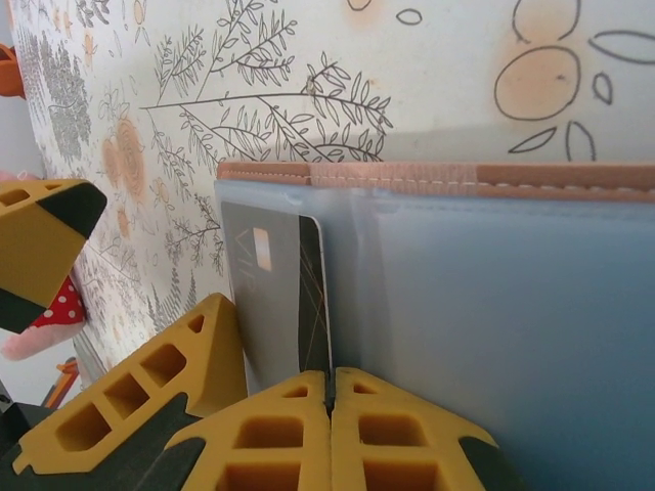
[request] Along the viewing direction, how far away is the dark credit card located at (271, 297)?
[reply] 11.1 cm.
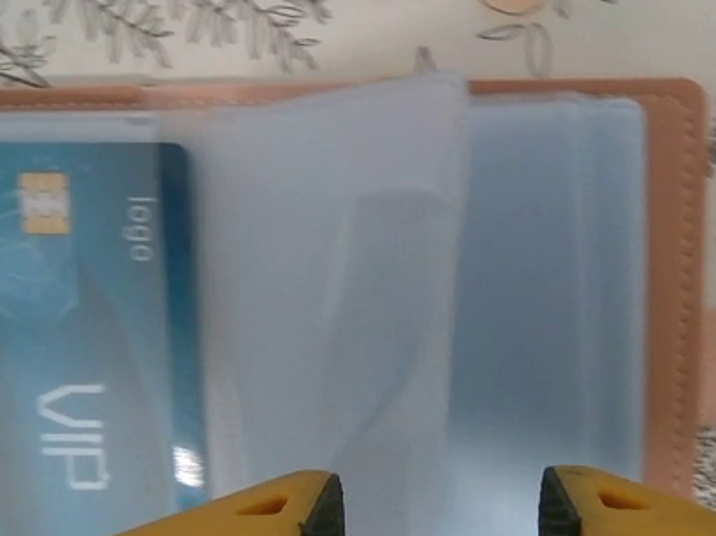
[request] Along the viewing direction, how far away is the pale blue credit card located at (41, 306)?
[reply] 13.4 cm.
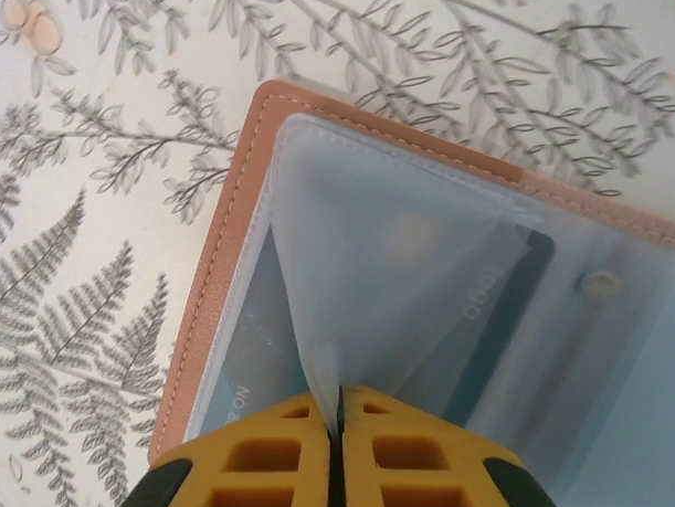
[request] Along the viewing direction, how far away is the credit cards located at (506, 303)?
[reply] 9.2 cm.
